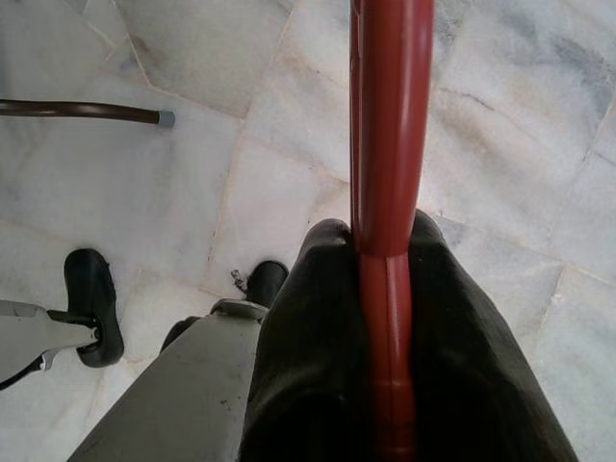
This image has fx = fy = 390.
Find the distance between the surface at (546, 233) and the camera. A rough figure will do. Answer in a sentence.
The depth at the surface at (546, 233) is 656 mm.
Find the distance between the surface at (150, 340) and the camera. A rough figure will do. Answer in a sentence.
The depth at the surface at (150, 340) is 639 mm.
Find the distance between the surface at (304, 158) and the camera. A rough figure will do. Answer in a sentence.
The depth at the surface at (304, 158) is 640 mm.
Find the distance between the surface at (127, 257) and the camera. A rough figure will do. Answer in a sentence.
The depth at the surface at (127, 257) is 638 mm.
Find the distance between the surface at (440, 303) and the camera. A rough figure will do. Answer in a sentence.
The depth at the surface at (440, 303) is 62 mm.
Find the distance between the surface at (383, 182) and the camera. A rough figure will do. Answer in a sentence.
The depth at the surface at (383, 182) is 60 mm.
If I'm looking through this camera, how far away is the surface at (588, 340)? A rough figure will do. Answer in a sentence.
The camera is separated from the surface at (588, 340) by 659 mm.
